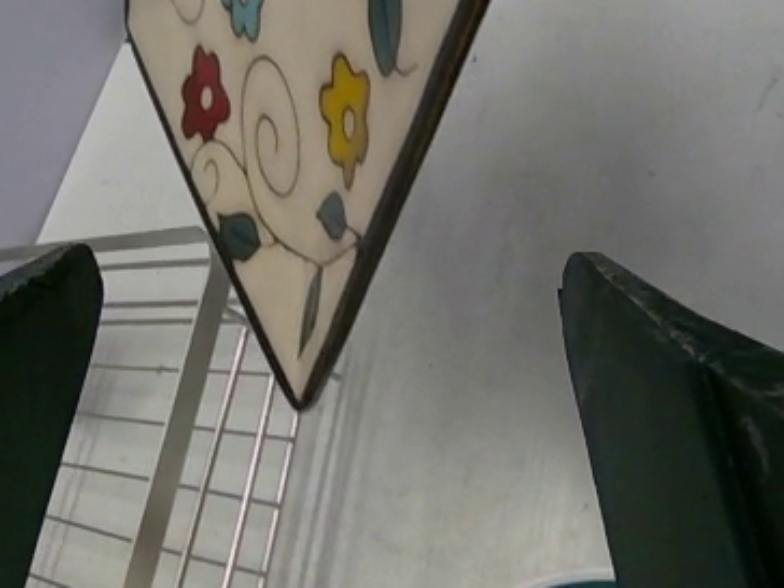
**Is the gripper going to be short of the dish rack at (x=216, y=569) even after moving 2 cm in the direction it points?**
yes

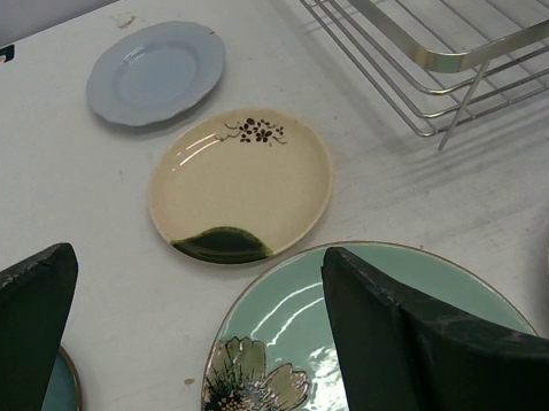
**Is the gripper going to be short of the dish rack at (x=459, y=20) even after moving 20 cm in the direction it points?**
yes

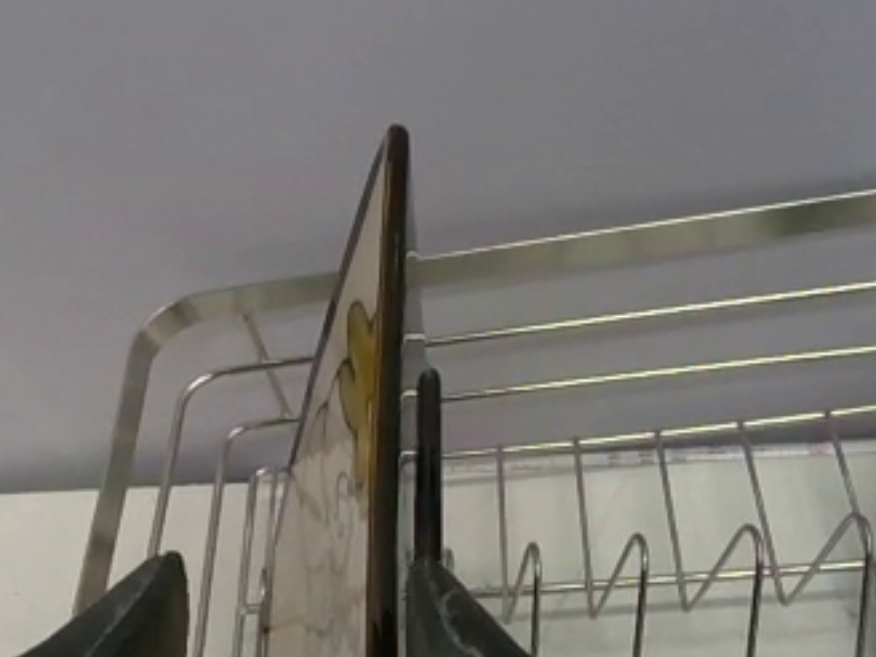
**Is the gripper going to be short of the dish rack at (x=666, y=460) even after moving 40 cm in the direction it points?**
no

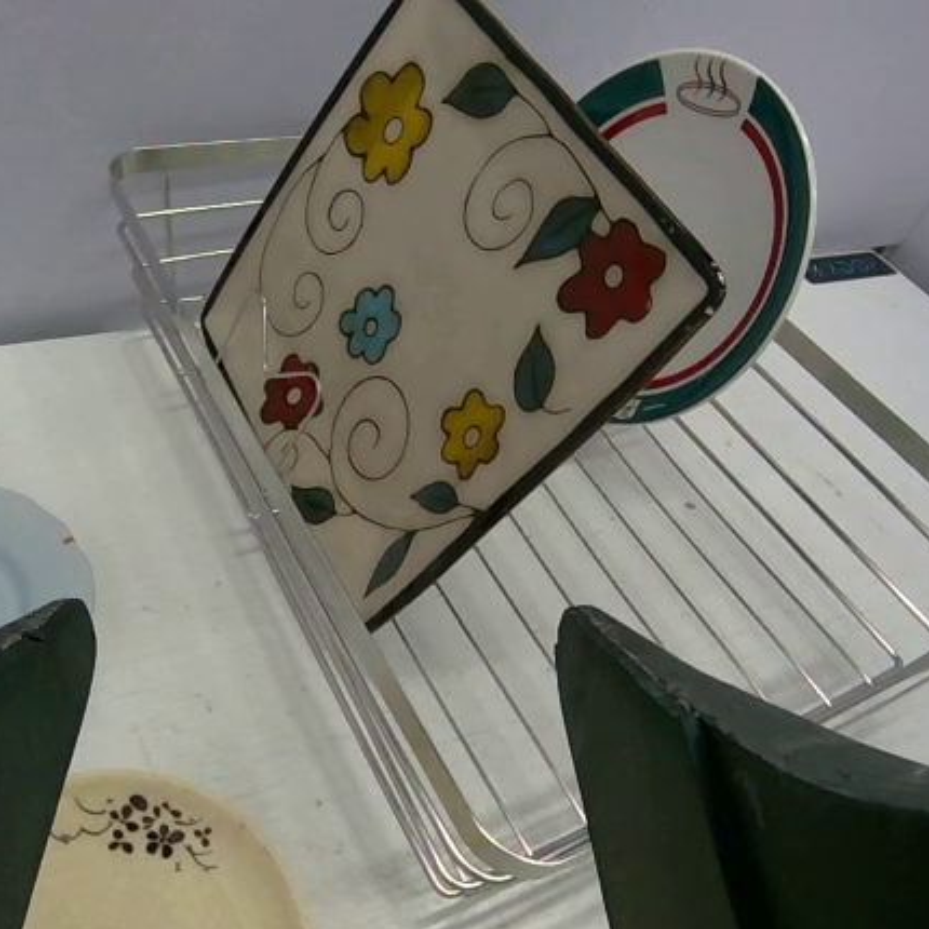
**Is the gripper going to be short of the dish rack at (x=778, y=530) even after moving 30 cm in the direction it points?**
no

